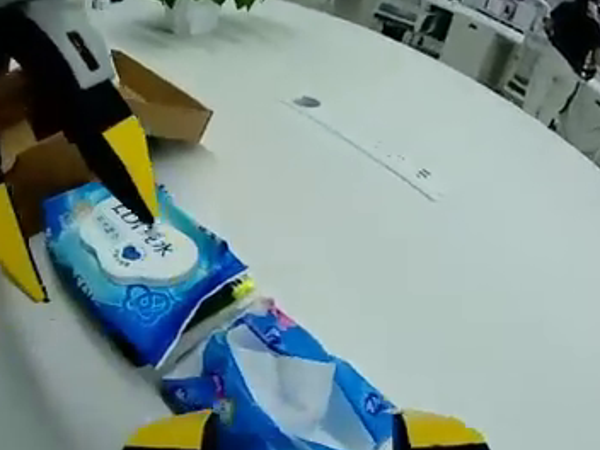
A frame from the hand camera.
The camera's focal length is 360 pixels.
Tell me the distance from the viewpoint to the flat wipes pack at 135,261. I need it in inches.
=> 9.3
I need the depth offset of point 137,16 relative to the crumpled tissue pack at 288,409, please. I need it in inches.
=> 28.4
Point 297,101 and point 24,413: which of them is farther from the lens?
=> point 297,101
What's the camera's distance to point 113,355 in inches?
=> 9.0
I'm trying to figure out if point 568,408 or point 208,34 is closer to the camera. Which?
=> point 568,408
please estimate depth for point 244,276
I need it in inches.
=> 11.4
